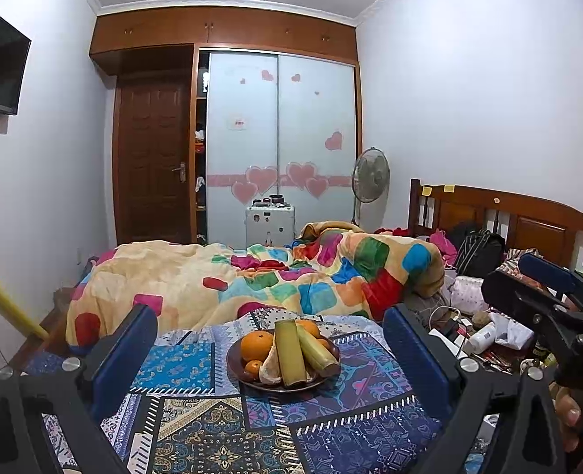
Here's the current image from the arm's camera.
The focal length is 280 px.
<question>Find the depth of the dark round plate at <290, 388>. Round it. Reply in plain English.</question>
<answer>Approximately 37 cm.</answer>
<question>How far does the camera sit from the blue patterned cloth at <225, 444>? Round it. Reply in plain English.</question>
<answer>The depth is 26 cm.</answer>
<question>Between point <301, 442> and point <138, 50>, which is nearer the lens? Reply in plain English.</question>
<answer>point <301, 442></answer>
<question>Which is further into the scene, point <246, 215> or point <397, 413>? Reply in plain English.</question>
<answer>The more distant is point <246, 215>.</answer>
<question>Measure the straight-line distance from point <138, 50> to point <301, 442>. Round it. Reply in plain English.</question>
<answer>approx 269 cm</answer>
